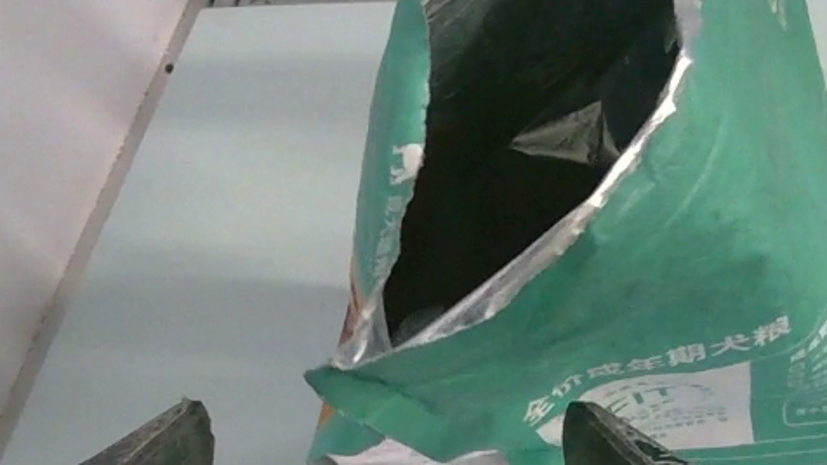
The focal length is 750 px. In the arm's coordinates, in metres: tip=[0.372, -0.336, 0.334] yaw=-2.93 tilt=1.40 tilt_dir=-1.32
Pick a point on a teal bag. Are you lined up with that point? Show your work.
Teal bag: pixel (608, 252)
Going straight down, the gripper lands at: (385, 427)
Error right in the image: about 0.048 m
Error up in the image: about 0.021 m
Image right, in the arm's axes = (cos(yaw), sin(yaw)) = (cos(-2.93), sin(-2.93)) = (-0.978, -0.210)
Image up, in the arm's axes = (-sin(yaw), cos(yaw)) = (0.210, -0.978)
Move = error right * image right + error up * image up = 0.048 * (-0.978, -0.210) + 0.021 * (0.210, -0.978) = (-0.043, -0.031) m
Target = tip + move = (0.372, -0.336) + (-0.043, -0.031) = (0.329, -0.367) m
Length of the move = sqrt((-0.043)^2 + (-0.031)^2) = 0.053 m
Lined up (within 0.02 m)? 0.053 >= 0.02, so no
